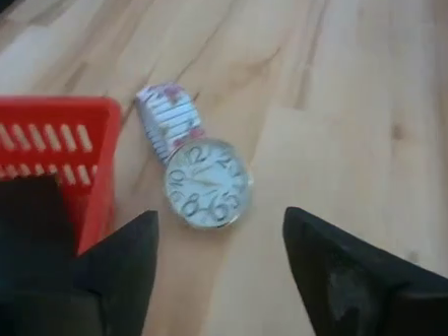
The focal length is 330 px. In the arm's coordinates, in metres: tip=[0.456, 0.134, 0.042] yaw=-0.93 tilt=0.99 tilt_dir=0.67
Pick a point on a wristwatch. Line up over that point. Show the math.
Wristwatch: pixel (208, 182)
Where the gripper would land: (223, 269)
Gap right in the image ≈ -0.005 m
Gap up in the image ≈ 0.031 m
Image right, in the arm's axes = (cos(yaw), sin(yaw)) = (cos(-0.93), sin(-0.93)) = (0.598, -0.802)
Image up, in the arm's axes = (-sin(yaw), cos(yaw)) = (0.802, 0.598)
Move = gap right * image right + gap up * image up = -0.005 * (0.598, -0.802) + 0.031 * (0.802, 0.598) = (0.022, 0.023) m
Target = tip + move = (0.456, 0.134) + (0.022, 0.023) = (0.478, 0.157) m
Length of the move = sqrt(0.022^2 + 0.023^2) = 0.032 m
Lined up before the move (within 0.02 m)? 0.032 >= 0.02, so no
